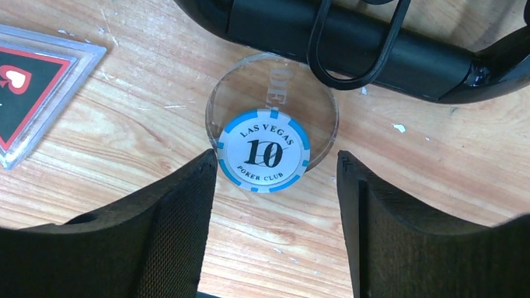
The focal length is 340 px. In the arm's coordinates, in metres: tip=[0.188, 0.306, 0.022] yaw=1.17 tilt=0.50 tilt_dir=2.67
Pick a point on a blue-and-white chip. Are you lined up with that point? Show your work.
Blue-and-white chip: pixel (263, 145)
Going straight down, the gripper lands at: (278, 160)
Gap right in the image: about -0.005 m
Gap up in the image: about 0.012 m
Image right, in the arm's axes = (cos(yaw), sin(yaw)) = (cos(1.17), sin(1.17)) = (0.390, 0.921)
Image up, in the arm's axes = (-sin(yaw), cos(yaw)) = (-0.921, 0.390)
Move = gap right * image right + gap up * image up = -0.005 * (0.390, 0.921) + 0.012 * (-0.921, 0.390) = (-0.013, 0.000) m
Target = tip + move = (0.188, 0.306) + (-0.013, 0.000) = (0.175, 0.306) m
Length of the move = sqrt((-0.013)^2 + 0.000^2) = 0.013 m
Lined up (within 0.02 m)? 0.013 < 0.02, so yes
